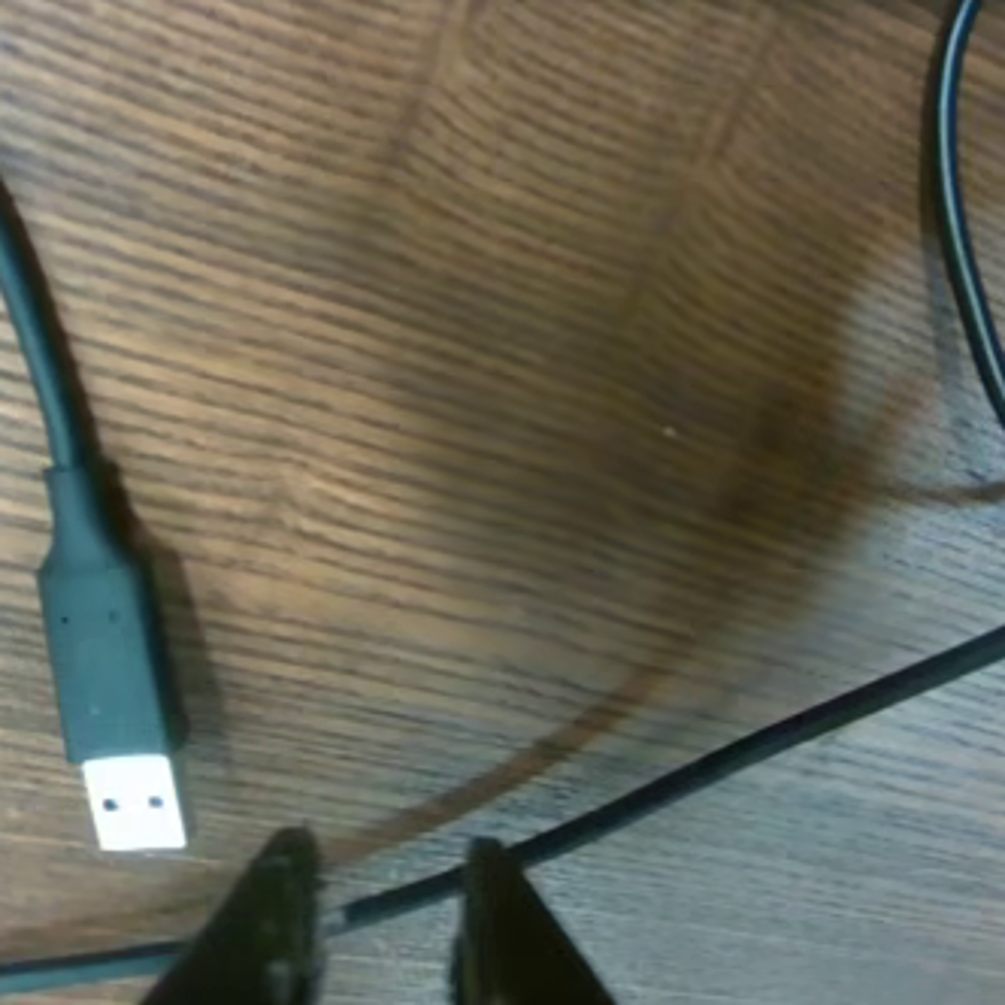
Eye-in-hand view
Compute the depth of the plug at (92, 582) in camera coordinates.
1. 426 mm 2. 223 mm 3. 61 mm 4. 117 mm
4
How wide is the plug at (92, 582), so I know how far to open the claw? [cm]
1.4 cm
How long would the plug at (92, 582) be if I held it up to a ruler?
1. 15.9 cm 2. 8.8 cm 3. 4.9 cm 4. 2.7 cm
3
